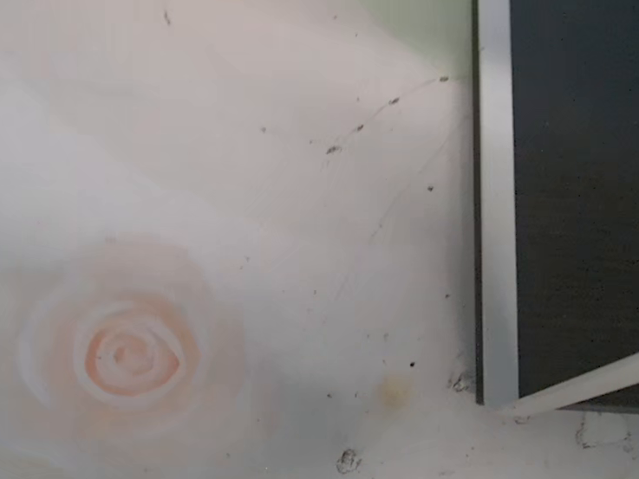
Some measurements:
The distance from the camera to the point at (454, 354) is 19cm.
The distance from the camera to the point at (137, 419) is 17cm.
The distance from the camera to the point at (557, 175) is 21cm.
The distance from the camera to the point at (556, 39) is 23cm.
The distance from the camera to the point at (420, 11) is 24cm.
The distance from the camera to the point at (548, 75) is 22cm.
